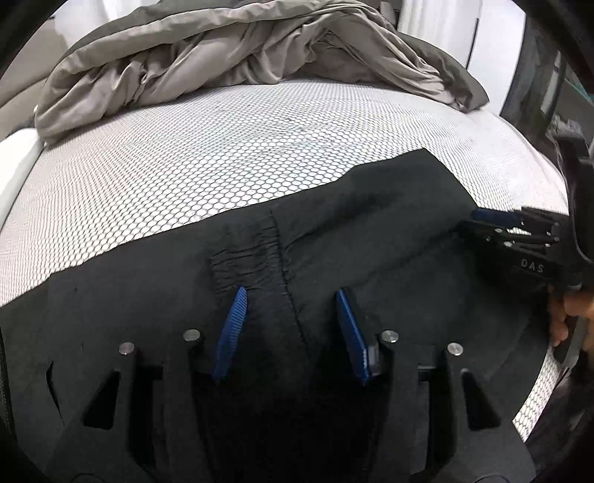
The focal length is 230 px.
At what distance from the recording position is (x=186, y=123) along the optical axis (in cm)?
29.2

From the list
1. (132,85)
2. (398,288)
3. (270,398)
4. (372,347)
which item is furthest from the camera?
(132,85)

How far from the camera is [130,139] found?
26.5cm

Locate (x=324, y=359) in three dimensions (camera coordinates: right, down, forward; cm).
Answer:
(1.8, 6.5, 11.0)

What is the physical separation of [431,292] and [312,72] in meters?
0.63

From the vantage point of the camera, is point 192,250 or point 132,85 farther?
point 132,85

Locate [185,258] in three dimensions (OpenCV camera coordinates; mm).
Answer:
(-71, 14, 144)

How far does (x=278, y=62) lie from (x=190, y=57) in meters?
0.21

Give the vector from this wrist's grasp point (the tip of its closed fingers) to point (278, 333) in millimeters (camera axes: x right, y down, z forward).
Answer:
(-7, 17, -14)

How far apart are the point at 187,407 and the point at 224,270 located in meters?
0.10

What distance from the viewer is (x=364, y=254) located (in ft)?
0.49

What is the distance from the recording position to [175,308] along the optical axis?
0.12 meters

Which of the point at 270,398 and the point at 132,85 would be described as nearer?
the point at 270,398

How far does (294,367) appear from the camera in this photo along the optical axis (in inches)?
4.26

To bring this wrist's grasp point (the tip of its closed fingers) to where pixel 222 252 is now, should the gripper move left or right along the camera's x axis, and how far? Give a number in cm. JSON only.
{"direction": "left", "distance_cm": 4.5}

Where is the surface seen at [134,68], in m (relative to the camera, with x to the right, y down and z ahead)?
(-0.324, -0.349, 0.294)

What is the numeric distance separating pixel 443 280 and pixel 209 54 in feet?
1.76

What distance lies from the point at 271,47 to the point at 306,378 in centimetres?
58.8

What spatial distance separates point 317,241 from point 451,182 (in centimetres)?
18.7

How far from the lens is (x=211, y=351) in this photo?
70 millimetres

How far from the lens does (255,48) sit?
386 millimetres

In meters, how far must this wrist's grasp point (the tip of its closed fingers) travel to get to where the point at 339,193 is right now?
0.09

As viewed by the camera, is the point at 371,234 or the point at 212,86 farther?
the point at 212,86

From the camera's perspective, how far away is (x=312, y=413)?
3.64 inches

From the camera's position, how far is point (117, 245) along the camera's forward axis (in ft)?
0.48

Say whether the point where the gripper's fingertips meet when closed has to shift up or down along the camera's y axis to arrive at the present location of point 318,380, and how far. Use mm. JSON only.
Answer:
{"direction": "down", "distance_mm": 41}

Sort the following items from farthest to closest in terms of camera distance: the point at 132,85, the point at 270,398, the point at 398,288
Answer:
the point at 132,85 > the point at 398,288 > the point at 270,398
